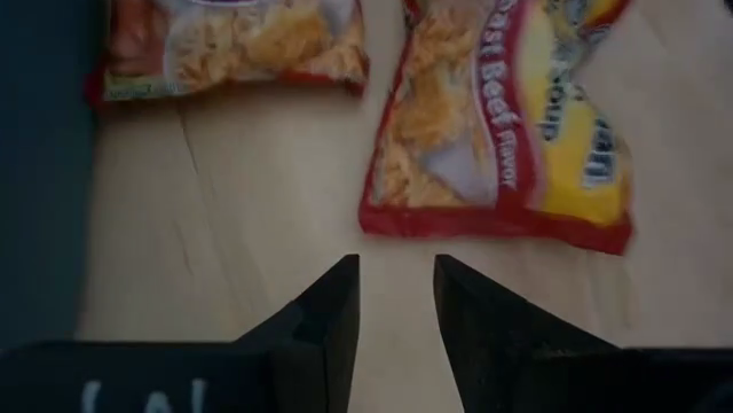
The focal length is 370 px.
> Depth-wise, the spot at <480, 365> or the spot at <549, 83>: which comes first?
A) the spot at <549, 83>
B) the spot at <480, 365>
B
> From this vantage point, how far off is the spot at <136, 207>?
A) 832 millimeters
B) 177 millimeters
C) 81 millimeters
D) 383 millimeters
B
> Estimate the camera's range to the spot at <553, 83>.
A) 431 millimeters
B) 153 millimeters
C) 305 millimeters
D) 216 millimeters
B
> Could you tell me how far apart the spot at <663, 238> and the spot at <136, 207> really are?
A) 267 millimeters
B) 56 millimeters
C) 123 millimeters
A
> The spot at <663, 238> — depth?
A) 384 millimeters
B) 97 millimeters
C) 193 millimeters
C
